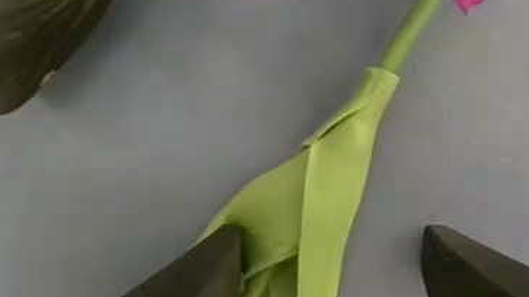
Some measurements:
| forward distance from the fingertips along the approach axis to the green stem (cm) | 0.9 |
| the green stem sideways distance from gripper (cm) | right: 1.5 |
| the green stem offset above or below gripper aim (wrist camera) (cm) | up: 5.1 |
